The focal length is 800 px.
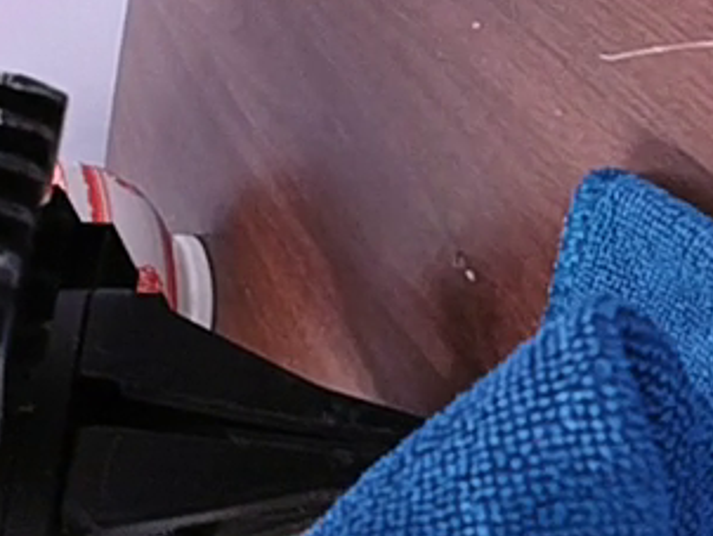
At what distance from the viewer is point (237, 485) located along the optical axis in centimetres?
14.1

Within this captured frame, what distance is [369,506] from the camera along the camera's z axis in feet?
0.274

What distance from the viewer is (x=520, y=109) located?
0.492ft

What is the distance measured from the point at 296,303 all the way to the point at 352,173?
0.052 m

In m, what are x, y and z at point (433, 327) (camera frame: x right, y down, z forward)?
(0.017, 0.013, 0.179)

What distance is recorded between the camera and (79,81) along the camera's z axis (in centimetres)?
50.4

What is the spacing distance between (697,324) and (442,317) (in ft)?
0.238

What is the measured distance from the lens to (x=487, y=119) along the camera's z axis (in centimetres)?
15.9

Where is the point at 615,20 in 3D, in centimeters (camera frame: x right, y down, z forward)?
(4.4, -4.1, 12.6)

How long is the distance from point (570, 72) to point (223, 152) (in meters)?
0.179

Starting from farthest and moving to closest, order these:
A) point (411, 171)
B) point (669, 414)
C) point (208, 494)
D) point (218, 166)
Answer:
1. point (218, 166)
2. point (411, 171)
3. point (208, 494)
4. point (669, 414)

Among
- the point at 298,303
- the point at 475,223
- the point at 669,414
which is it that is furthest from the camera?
the point at 298,303

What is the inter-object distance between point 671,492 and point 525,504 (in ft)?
0.083

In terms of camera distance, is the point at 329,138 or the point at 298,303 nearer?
the point at 329,138

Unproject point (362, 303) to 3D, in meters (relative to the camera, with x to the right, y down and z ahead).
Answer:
(0.001, 0.009, 0.206)

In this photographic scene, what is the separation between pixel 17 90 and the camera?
0.078 metres

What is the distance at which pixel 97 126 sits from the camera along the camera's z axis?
20.59 inches

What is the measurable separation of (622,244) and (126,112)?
364mm

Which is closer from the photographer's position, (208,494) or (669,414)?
(669,414)

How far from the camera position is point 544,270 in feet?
0.480

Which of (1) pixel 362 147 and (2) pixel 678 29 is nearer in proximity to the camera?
(2) pixel 678 29

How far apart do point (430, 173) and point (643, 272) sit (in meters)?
0.068

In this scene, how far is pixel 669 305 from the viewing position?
0.115m
